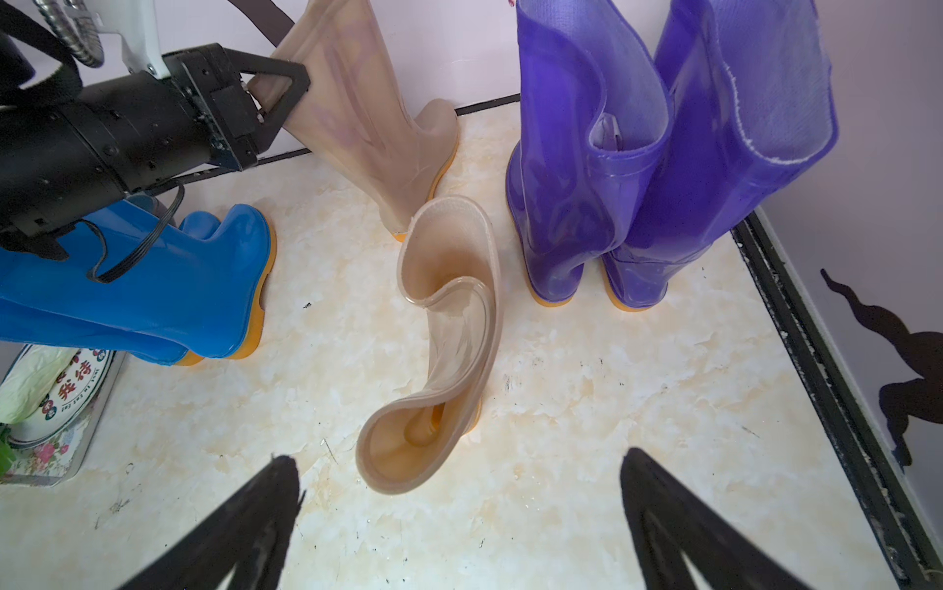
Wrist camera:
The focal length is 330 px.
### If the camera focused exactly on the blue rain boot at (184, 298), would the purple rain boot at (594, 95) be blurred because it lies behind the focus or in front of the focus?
In front of the focus.

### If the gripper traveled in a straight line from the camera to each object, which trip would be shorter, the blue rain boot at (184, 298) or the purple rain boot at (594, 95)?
The purple rain boot.

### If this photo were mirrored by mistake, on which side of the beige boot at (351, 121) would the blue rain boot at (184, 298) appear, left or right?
Right.

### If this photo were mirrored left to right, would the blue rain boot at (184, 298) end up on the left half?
No.

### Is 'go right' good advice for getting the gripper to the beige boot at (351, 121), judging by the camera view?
No.

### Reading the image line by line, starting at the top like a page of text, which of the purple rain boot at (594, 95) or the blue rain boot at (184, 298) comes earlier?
The purple rain boot.

